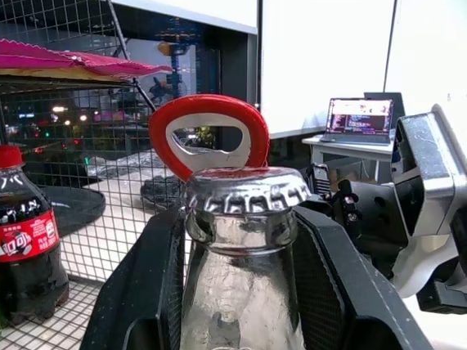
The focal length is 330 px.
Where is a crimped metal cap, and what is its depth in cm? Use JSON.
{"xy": [271, 189], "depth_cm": 7.2}
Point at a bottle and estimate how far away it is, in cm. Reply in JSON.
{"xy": [15, 213], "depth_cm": 25.9}
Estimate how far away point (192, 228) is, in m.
0.076
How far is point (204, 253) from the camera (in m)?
0.076
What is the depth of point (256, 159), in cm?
11.9
